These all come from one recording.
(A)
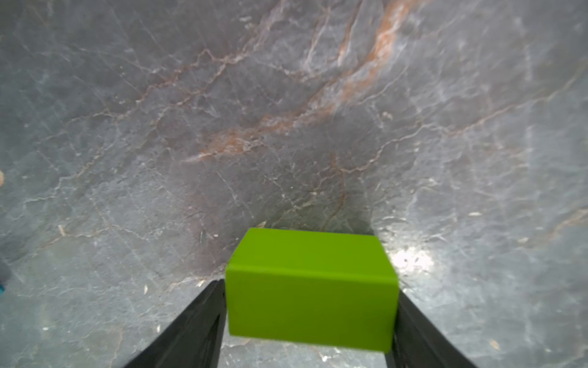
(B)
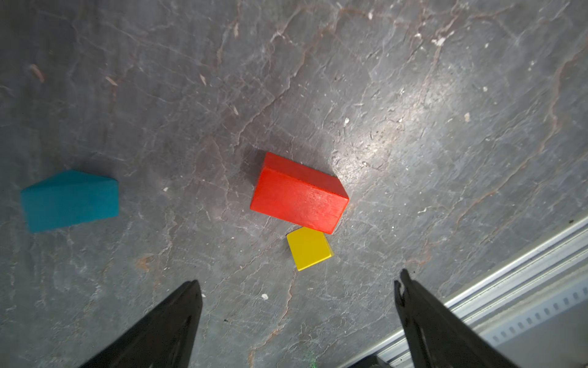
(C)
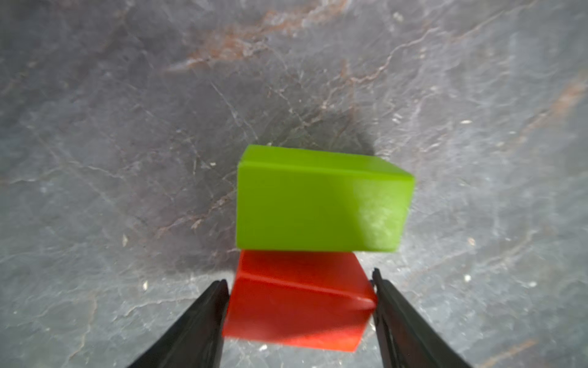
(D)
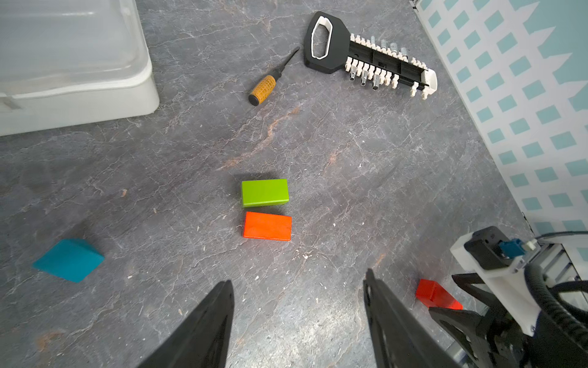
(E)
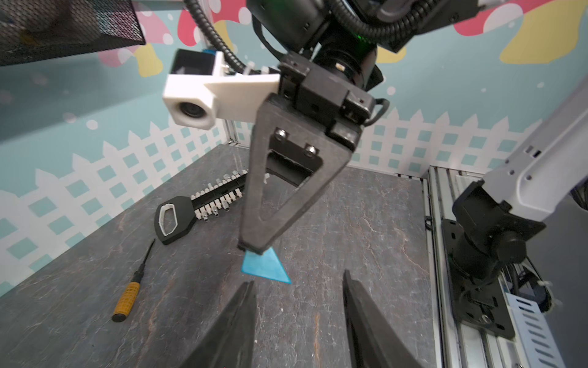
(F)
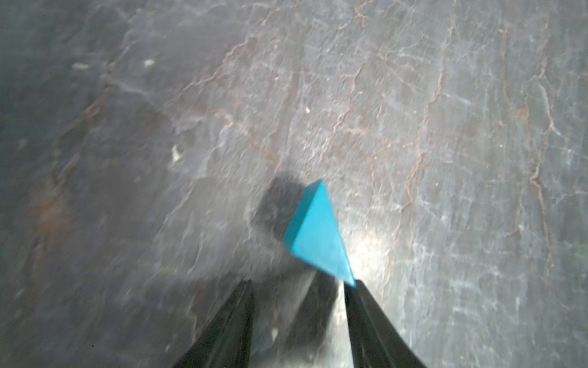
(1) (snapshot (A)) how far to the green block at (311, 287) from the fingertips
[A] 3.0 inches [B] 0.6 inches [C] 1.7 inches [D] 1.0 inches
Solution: [D]
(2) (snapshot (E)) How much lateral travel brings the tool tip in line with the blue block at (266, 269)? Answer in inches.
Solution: 0.7 inches to the left
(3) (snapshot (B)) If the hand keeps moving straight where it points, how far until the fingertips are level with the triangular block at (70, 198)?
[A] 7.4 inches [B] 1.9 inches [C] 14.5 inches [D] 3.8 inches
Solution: [B]
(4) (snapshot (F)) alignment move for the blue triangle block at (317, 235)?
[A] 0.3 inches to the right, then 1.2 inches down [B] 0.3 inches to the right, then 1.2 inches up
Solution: [B]
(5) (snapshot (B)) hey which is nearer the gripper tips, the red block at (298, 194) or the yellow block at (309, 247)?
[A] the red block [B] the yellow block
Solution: [A]
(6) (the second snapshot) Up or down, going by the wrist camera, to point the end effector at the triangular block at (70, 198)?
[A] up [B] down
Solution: [A]
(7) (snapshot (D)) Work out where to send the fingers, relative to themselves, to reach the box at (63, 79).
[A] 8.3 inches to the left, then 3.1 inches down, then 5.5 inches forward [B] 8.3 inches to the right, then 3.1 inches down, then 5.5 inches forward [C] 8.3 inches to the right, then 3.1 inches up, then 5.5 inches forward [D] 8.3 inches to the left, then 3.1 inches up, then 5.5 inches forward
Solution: [D]
